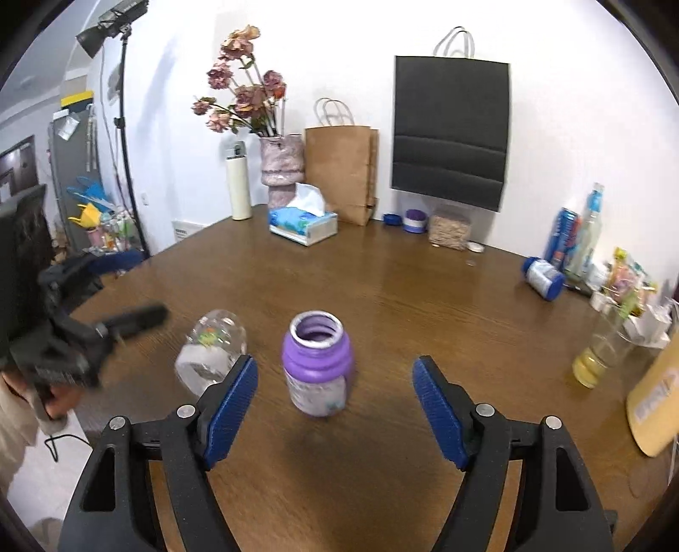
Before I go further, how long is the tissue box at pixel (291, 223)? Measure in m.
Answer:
0.165
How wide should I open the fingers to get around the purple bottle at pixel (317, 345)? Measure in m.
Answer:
0.060
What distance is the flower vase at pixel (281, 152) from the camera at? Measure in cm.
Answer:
63.5
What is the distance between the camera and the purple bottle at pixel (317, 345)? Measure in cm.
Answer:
19.4
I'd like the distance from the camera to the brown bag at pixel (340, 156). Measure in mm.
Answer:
622
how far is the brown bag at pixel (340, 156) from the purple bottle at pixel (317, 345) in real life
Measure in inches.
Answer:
22.9
